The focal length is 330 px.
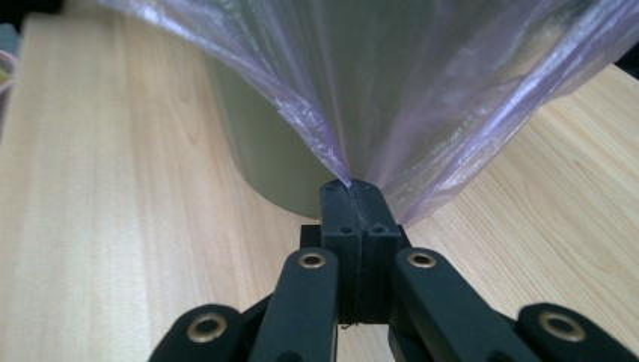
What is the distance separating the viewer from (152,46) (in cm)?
31.3

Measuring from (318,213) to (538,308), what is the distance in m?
0.153

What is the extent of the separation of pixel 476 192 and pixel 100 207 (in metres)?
0.257

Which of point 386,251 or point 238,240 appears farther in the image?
point 238,240

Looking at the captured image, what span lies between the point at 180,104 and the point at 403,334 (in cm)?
25.2

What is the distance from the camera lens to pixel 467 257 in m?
0.209

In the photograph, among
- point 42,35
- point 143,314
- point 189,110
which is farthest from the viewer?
point 42,35

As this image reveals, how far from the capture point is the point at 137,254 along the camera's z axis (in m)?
0.186

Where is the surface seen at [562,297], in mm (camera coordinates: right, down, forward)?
(149, 72, 199)

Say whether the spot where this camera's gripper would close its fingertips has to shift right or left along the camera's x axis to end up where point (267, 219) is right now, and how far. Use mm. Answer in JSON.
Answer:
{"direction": "left", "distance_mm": 42}

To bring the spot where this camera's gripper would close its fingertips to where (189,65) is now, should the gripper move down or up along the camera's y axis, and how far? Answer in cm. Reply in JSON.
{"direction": "up", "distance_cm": 11.2}

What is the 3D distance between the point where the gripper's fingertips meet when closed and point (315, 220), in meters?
0.102

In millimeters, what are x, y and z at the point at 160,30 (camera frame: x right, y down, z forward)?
(-160, -152, 329)

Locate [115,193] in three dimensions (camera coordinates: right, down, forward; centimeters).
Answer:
(-13.0, 0.8, 20.9)

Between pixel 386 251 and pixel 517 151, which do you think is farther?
pixel 517 151

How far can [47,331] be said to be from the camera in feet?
0.522

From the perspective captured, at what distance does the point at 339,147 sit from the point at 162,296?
0.417 feet

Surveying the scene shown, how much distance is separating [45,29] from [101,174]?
20.5 cm

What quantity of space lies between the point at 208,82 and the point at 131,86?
0.205 ft

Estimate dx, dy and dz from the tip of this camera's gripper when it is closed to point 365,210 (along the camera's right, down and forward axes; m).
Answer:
(0.004, 0.001, -0.025)

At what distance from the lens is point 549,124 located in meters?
0.302

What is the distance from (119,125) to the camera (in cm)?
24.5

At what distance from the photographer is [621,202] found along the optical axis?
0.251 m

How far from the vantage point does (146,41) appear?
1.038 ft

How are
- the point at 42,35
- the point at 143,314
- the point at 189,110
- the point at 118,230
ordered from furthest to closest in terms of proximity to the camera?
the point at 42,35, the point at 189,110, the point at 118,230, the point at 143,314

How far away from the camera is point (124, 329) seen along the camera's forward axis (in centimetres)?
16.3
